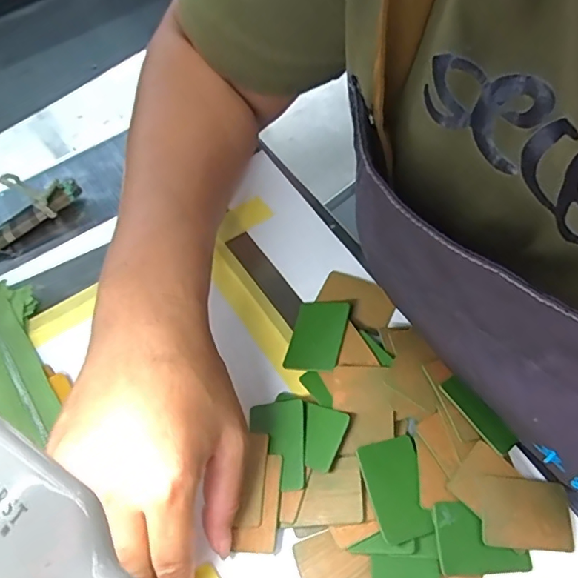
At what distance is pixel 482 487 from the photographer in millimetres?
253

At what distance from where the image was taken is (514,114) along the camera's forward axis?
19.9 centimetres

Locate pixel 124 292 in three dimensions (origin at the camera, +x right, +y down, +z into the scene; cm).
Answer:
(-7.9, 0.2, 24.8)

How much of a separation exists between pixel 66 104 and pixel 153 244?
0.76 m

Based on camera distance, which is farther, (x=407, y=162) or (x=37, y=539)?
(x=407, y=162)

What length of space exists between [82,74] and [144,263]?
222.1 cm

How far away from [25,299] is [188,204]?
15.7 centimetres

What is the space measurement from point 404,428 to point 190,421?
12.6 cm

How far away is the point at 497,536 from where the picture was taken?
0.786 feet

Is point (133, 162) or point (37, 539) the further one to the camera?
point (133, 162)

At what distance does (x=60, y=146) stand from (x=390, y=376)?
80.2 centimetres

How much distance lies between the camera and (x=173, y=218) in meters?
0.28

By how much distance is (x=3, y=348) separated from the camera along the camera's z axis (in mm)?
337

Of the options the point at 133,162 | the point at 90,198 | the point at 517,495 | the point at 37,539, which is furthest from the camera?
the point at 90,198

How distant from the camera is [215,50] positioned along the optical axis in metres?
0.33

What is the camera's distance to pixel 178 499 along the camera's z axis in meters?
0.21

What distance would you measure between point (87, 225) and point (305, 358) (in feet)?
0.69

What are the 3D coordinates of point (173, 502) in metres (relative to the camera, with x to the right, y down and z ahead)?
(-0.049, 0.090, 0.207)

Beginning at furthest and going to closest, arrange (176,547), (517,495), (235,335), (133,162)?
(235,335) > (133,162) > (517,495) > (176,547)

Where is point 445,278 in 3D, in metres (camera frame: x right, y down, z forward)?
(0.067, -0.004, 0.210)

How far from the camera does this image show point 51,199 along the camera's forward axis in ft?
1.33

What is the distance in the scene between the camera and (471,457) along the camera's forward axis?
262 millimetres

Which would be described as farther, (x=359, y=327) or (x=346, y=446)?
(x=359, y=327)
